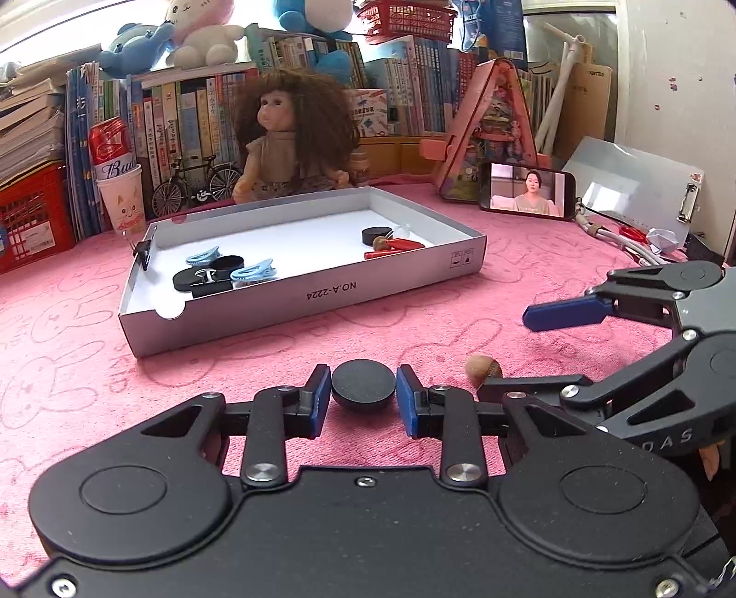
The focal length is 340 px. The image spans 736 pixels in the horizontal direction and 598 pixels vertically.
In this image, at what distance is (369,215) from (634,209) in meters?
0.498

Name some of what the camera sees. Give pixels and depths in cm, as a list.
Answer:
- clipboard (635, 184): 50.2 cm
- can (112, 148): 35.6 cm
- phone (527, 191): 47.6 cm
- black round disc (364, 382): 16.3 cm
- small brown nut (483, 368): 17.7 cm
- shallow grey box tray (304, 299): 23.2 cm

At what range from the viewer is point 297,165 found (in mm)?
490

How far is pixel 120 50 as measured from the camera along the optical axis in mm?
369

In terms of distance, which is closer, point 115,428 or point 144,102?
point 115,428

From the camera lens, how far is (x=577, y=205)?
47.6 centimetres

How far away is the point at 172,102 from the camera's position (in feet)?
1.471

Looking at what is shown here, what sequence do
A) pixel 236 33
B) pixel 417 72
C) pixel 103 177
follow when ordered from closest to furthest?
pixel 103 177 < pixel 236 33 < pixel 417 72

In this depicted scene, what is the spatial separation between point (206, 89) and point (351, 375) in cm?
56.3

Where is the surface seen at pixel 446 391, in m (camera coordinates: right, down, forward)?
(0.026, 0.032, 0.105)

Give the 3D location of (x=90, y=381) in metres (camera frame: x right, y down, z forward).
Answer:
(-0.184, 0.061, 0.168)

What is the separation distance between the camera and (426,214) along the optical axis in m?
0.371

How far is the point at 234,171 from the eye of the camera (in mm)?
537

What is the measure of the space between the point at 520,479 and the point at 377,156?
643 millimetres

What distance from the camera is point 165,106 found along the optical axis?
1.458 feet

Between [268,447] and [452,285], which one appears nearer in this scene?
[268,447]

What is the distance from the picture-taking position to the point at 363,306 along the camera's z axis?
0.254 metres

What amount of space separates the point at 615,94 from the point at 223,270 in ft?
2.861
